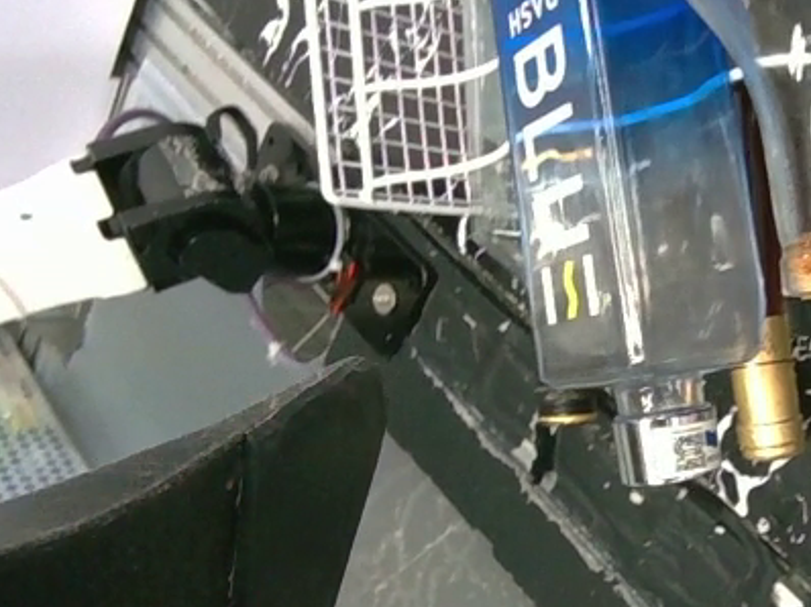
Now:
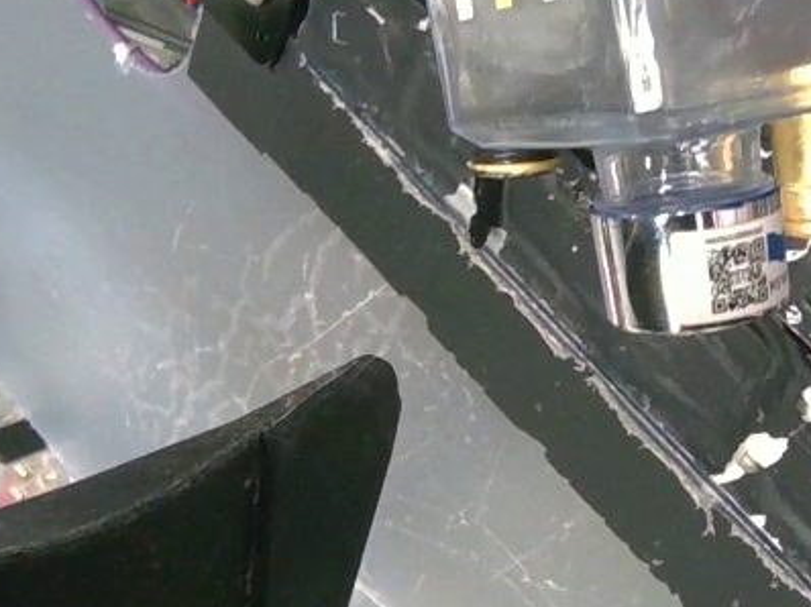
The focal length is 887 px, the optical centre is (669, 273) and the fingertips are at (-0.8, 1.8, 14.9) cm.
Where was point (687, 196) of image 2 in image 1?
[663, 411]
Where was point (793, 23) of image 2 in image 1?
[712, 321]
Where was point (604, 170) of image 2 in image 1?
[619, 399]
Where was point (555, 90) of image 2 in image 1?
[595, 360]
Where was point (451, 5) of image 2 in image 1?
[546, 316]
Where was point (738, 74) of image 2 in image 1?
[683, 345]
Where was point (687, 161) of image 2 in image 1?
[665, 395]
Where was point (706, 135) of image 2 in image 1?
[670, 376]
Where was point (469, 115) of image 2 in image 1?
[550, 371]
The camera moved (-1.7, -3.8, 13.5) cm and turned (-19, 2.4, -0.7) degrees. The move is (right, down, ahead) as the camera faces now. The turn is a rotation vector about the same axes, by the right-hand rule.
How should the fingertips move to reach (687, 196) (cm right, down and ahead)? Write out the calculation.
In image 1: (663, 411)
Lens distortion: small
Without the rotation = (663, 411) rotated by (19, -2.4, 0.7) degrees = (625, 114)
Parallax in y = 114 - 196 = -82 px
Pixels from centre = 114 - 273 = -159 px
Depth = (focal length * move down - pixels from centre * move ahead) / parallax = (887 * (-3.8) - (-159) * 13.5) / (-82) = (-3370.6 - (-2146.5)) / (-82) = -1224.1 / (-82) = 14.9 cm
Right of the camera = (x - centre x) * depth / focal length = (687 - 669) * 14.9 / 887 = 0.3 cm
Down from the camera = (y - centre y) * depth / focal length = (196 - 273) * 14.9 / 887 = -1.3 cm
From the fingertips = (right, down, depth) - fingertips = (0.3, -1.3, 14.9) - (-0.8, 1.8, 14.9) = (1.1, -3.1, 0.0) cm
Between the fingers? no
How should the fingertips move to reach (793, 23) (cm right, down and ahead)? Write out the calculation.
In image 1: (712, 321)
Lens distortion: small
Without the rotation = (712, 321) rotated by (19, -2.4, 0.7) degrees = (677, 21)
Parallax in x = 677 - 793 = -116 px
Pixels from centre = 677 - 669 = 8 px
Depth = (focal length * move right - pixels from centre * move ahead) / parallax = (887 * (-1.7) - 8 * 13.5) / (-116) = (-1507.9 - 108) / (-116) = -1615.9 / (-116) = 13.9 cm
Right of the camera = (x - centre x) * depth / focal length = (793 - 669) * 13.9 / 887 = 1.9 cm
Down from the camera = (y - centre y) * depth / focal length = (23 - 273) * 13.9 / 887 = -3.9 cm
From the fingertips = (right, down, depth) - fingertips = (1.9, -3.9, 13.9) - (-0.8, 1.8, 14.9) = (2.7, -5.7, -1.0) cm
Between the fingers? no
